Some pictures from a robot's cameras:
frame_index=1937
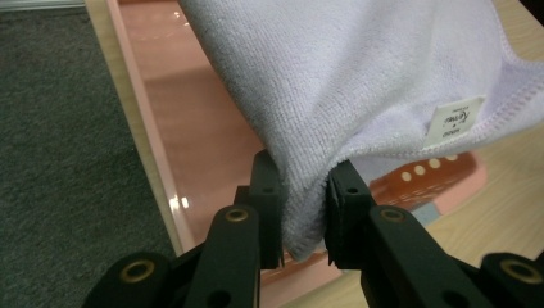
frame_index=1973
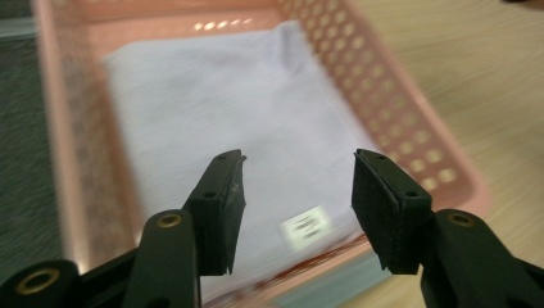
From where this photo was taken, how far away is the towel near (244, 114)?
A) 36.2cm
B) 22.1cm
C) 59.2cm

B

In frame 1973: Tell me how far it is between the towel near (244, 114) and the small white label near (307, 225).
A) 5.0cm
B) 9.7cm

B

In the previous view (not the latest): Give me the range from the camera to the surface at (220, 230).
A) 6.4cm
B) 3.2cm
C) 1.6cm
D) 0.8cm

A

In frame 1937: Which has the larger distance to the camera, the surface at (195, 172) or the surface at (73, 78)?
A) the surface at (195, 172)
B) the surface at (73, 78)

B

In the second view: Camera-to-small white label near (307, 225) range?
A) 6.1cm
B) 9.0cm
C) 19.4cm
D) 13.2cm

C

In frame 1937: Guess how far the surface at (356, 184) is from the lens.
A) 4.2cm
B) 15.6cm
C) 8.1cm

C

